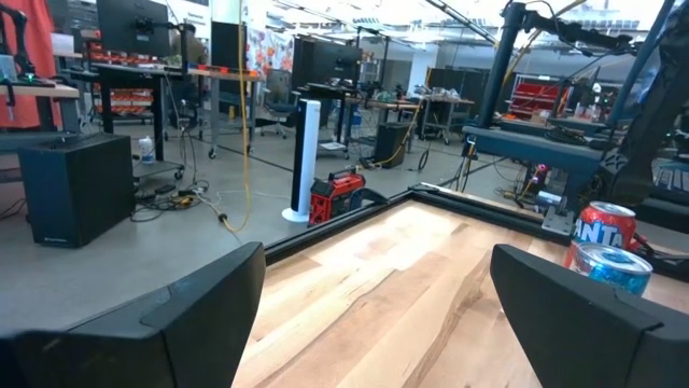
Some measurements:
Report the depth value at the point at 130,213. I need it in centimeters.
236
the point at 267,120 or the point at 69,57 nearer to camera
point at 69,57
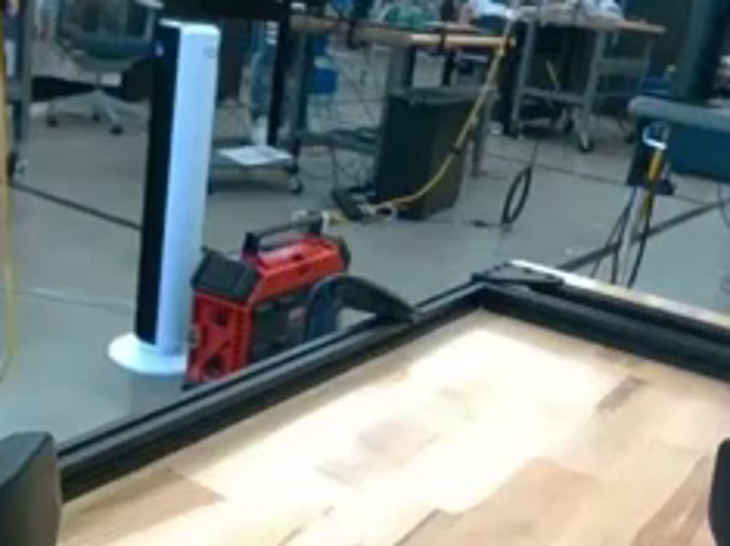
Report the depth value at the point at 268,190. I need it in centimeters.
437
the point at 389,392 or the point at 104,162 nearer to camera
point at 389,392
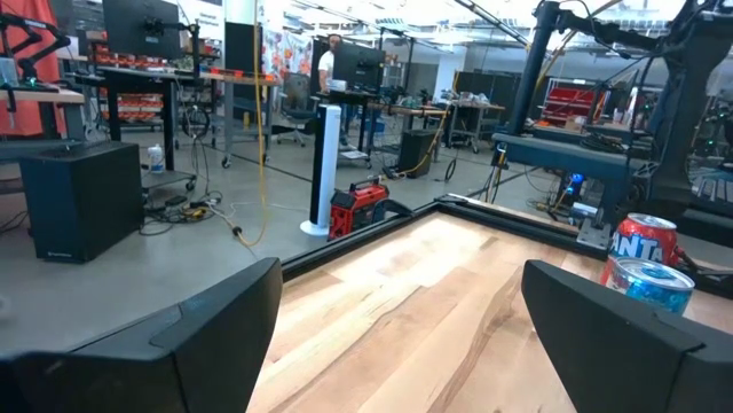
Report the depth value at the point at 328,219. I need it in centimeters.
274
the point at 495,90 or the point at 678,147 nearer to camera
point at 678,147
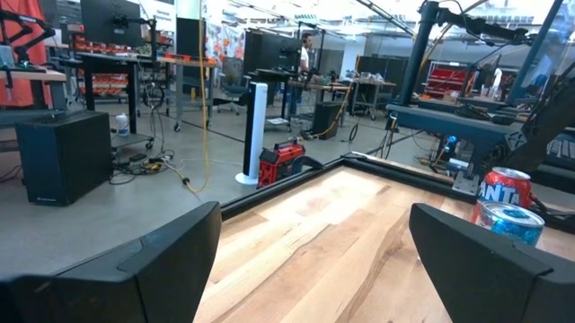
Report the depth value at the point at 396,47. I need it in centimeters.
509
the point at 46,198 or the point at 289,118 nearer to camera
point at 46,198
